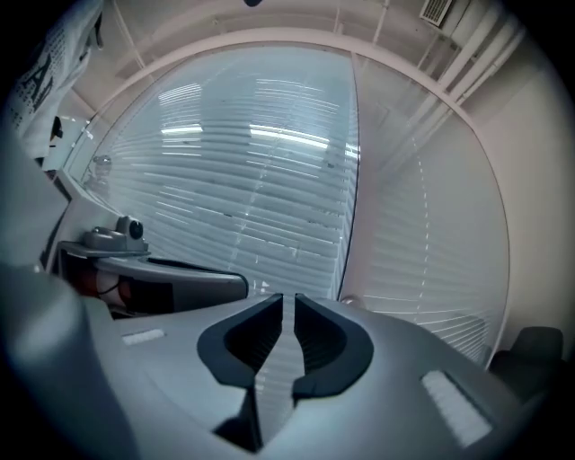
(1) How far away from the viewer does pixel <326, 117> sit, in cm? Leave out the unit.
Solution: 24.5
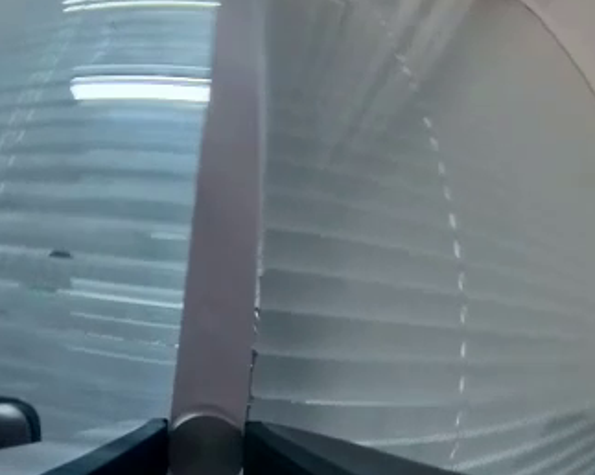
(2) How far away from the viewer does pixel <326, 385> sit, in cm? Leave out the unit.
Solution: 13.9
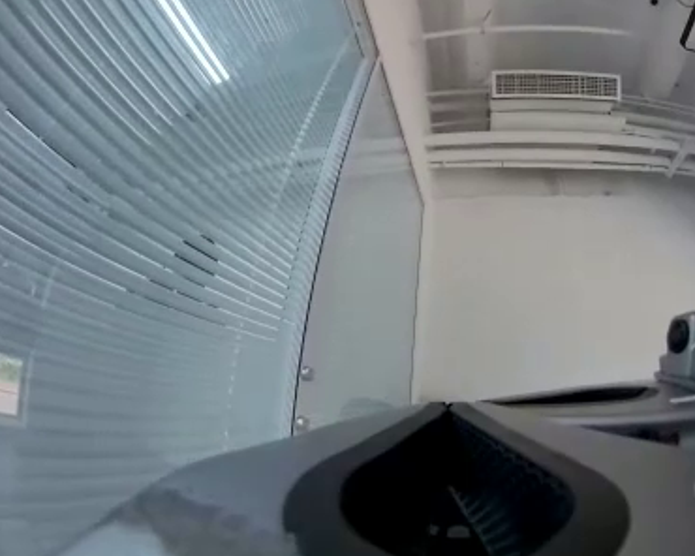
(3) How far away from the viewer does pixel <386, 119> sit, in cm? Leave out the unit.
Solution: 103.2
